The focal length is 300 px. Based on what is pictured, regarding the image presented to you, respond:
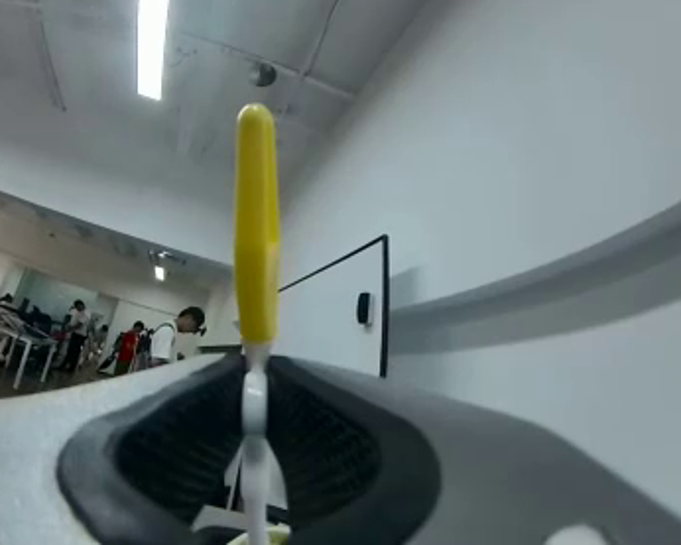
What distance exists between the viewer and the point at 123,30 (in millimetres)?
1473

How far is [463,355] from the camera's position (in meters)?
1.17

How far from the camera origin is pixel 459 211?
1.11 metres

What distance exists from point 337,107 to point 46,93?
345.9 centimetres

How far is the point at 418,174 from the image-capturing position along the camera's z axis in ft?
4.47

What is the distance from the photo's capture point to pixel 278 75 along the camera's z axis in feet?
6.78

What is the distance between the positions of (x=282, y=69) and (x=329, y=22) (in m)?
0.53

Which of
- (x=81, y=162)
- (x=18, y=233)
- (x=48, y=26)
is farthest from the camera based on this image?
(x=18, y=233)

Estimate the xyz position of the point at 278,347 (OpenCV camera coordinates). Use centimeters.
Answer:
(-38.1, 48.9, 189.9)

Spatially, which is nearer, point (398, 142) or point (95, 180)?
point (398, 142)

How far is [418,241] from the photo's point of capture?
1288 mm

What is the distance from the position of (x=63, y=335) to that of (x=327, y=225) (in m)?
5.83

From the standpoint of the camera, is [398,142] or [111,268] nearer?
[398,142]

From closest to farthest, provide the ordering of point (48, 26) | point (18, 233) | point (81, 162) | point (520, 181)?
1. point (520, 181)
2. point (48, 26)
3. point (81, 162)
4. point (18, 233)

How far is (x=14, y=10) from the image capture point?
3.067 ft

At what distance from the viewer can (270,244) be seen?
100mm

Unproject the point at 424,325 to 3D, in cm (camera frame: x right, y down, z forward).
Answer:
(37.4, 23.9, 138.1)

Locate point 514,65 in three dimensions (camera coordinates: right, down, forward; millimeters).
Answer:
(701, -715, 922)

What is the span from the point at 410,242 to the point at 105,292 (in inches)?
246.56

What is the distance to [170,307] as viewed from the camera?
5637 mm

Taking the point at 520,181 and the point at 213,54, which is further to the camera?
the point at 213,54

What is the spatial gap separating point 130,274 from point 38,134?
3.74m

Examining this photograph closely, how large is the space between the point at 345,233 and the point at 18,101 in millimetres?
4229
